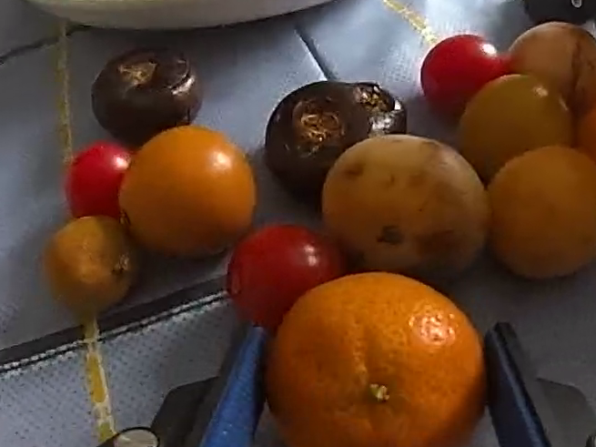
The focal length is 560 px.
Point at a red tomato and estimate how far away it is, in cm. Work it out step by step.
Position in the image: (278, 264)
Edges: (234, 304), (320, 234)
Size in the image = √((320 - 234)² + (304 - 234)²) = 111 px
Actual size ≈ 2.8 cm
Depth = focal length · actual size / size in the image = 560 · 2.8 / 111 = 14.1 cm
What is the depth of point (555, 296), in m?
0.156
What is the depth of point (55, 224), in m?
0.168
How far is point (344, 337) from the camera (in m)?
0.103
